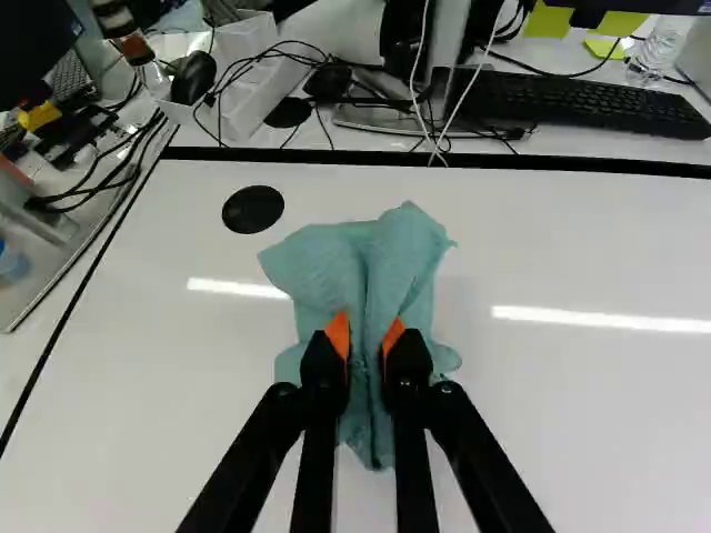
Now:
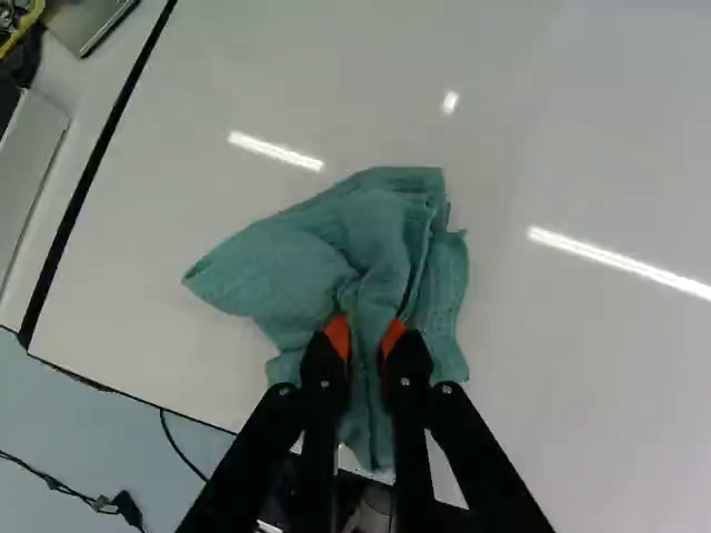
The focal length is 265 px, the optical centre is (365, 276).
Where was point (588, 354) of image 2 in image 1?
out of view
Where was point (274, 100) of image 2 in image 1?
[145, 380]
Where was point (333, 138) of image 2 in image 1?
[191, 405]
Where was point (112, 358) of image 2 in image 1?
out of view
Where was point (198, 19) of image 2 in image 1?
[92, 315]
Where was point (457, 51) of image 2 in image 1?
[291, 305]
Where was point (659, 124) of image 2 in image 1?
[452, 326]
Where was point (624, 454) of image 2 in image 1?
out of view
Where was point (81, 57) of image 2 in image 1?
[8, 333]
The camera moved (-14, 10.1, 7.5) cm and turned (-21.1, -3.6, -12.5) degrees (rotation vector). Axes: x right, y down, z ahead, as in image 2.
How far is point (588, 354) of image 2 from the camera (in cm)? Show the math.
Same point in image 1: out of view, so can't triangulate
Depth by eye ~ 19.1 cm
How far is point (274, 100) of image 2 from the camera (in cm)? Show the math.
Same point in image 1: (145, 380)
Lens distortion: small
With the camera's turn undone = (145, 380) rotated by (21.1, 3.6, 12.5) degrees = (174, 233)
Parallax in y = 233 - 100 = 133 px
Pixels from centre = 233 - 276 = -43 px
Depth = (focal length * move down - pixels from centre * move ahead) / parallax = (265 * 10.1 - (-43) * 7.5) / 133 = (2676.5 - (-322.5)) / 133 = 2999 / 133 = 22.5 cm
